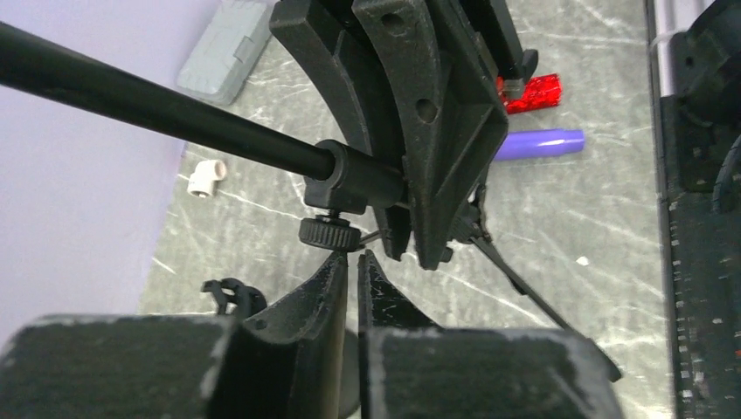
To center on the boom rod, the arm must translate left.
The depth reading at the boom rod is 79 mm.
